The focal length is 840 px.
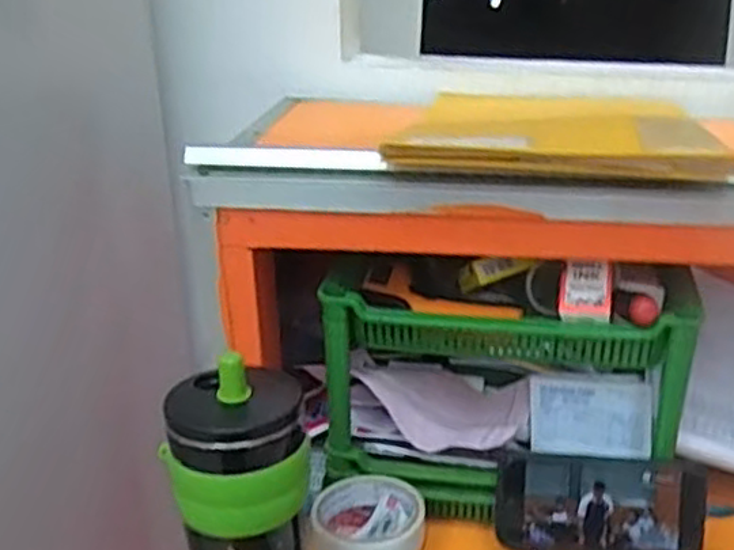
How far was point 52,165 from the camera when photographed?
790mm

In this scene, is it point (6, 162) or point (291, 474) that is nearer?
point (291, 474)

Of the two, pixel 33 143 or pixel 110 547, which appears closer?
pixel 33 143

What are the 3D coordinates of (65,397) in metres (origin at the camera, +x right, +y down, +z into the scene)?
(-0.282, 0.118, 0.825)

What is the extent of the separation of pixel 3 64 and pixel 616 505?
2.016 ft

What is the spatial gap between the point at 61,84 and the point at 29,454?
0.338 metres

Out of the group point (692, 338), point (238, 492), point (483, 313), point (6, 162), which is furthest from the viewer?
point (6, 162)

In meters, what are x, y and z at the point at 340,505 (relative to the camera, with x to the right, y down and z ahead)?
(-0.021, 0.194, 0.699)

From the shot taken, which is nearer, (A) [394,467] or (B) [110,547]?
(A) [394,467]

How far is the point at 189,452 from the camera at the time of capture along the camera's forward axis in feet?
1.684

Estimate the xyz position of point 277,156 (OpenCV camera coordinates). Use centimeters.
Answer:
(-6.4, -8.6, 64.0)

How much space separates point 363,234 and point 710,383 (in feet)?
1.216

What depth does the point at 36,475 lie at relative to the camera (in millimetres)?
815

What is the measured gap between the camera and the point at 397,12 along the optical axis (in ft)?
3.676

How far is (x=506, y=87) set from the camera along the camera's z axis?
878mm

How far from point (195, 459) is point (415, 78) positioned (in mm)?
526

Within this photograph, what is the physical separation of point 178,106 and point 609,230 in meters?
0.509

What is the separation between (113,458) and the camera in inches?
35.88

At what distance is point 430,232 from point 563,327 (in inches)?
4.94

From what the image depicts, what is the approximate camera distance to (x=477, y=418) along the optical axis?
73.7cm

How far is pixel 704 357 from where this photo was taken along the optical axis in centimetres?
77.0

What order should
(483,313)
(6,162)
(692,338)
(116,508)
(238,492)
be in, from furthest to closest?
1. (116,508)
2. (6,162)
3. (483,313)
4. (692,338)
5. (238,492)

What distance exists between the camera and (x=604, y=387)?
709mm
